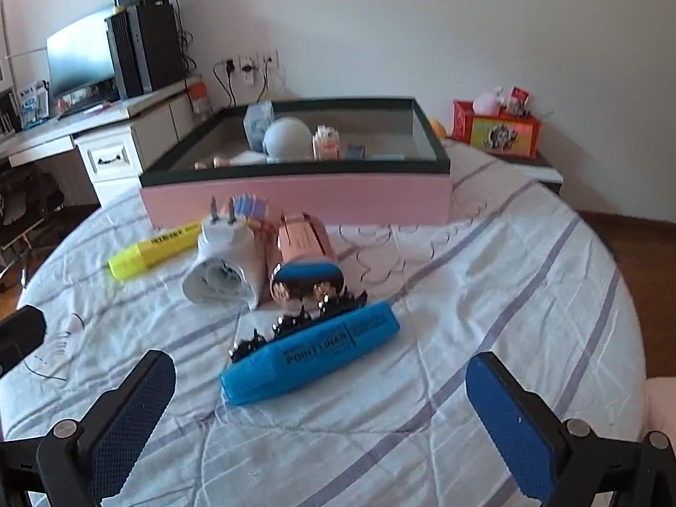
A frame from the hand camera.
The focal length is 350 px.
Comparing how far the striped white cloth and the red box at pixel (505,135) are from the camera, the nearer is the striped white cloth.
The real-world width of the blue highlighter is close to 2.7cm.
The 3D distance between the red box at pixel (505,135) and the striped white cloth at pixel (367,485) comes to 134.3cm.
